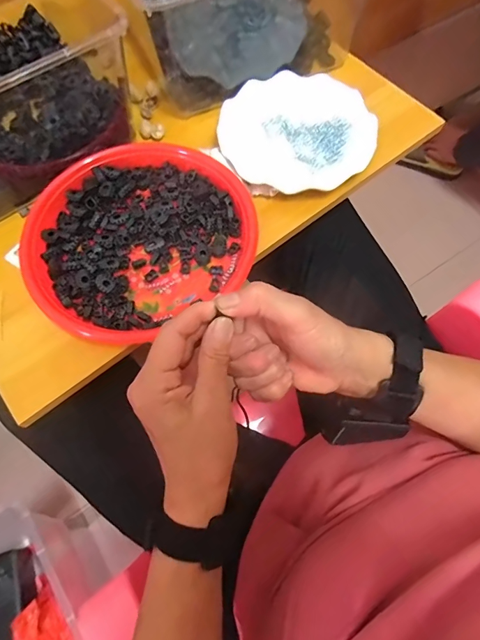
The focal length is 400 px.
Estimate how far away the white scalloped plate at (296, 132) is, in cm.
48.2
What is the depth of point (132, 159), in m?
0.42
